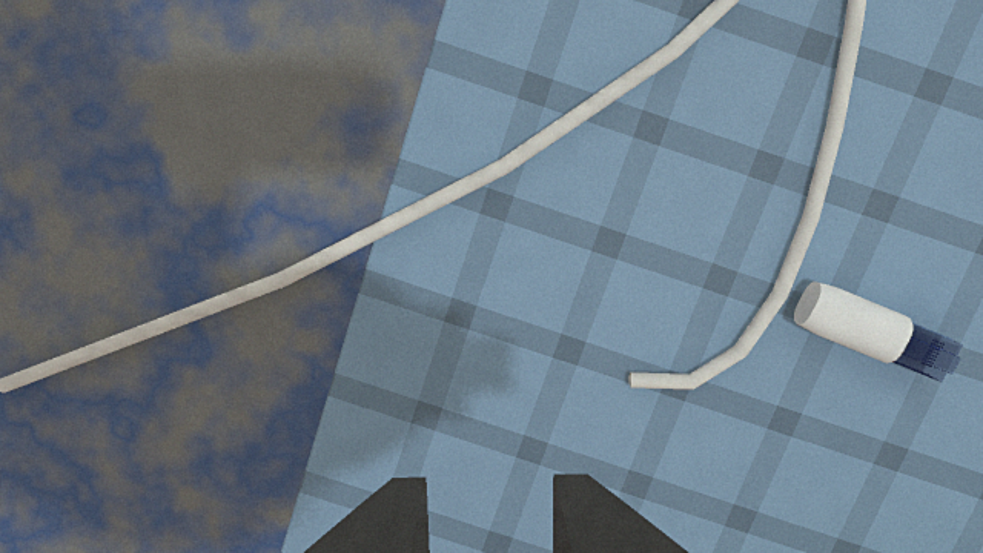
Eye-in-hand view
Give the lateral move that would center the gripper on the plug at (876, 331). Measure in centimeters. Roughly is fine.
Right: 10 centimeters

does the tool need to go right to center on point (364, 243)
No

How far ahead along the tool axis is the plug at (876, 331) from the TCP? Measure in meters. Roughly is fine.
Approx. 0.09 meters

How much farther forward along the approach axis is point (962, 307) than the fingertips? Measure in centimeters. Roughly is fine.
Approx. 10 centimeters

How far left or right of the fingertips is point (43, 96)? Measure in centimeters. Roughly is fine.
Left: 12 centimeters

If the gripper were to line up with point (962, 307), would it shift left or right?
Right

